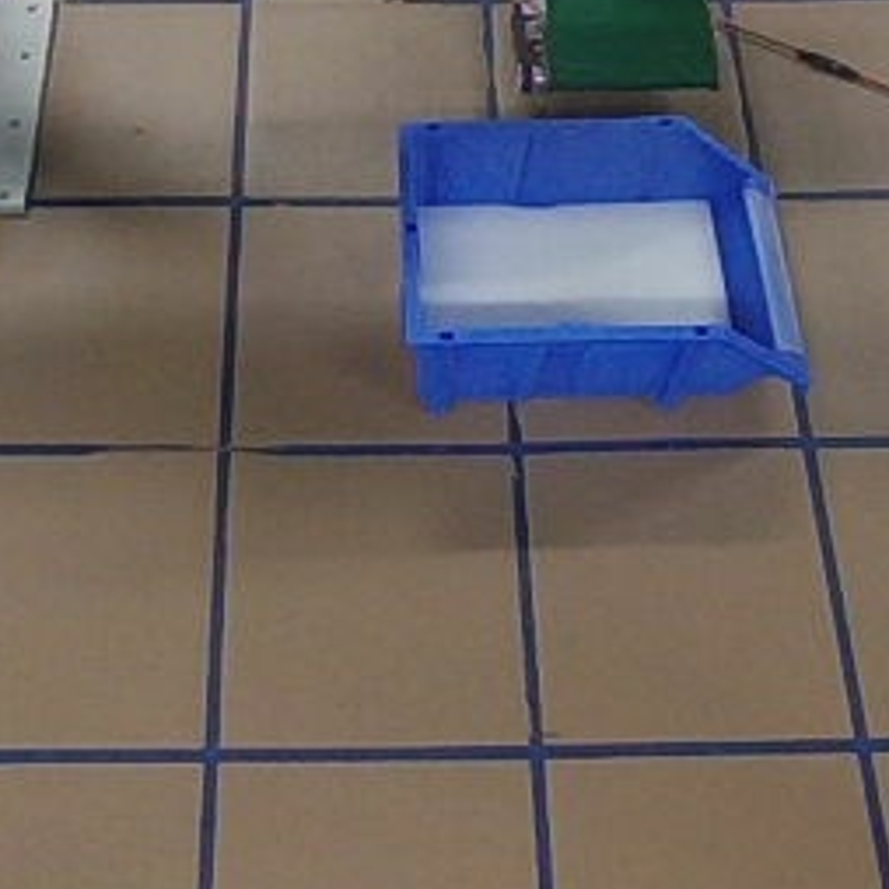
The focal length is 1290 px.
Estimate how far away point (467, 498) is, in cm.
104.1
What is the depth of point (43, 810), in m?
0.930
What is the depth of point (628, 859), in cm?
90.9
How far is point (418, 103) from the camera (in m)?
1.235
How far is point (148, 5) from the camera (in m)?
1.299
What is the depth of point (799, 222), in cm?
116.4
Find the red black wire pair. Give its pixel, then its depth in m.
(834, 71), 1.245 m
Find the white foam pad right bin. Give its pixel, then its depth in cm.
(484, 264), 111.4 cm
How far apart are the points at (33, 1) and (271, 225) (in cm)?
35.0
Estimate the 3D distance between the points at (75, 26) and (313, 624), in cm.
64.0
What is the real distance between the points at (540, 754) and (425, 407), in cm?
28.4
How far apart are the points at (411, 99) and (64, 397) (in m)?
0.429
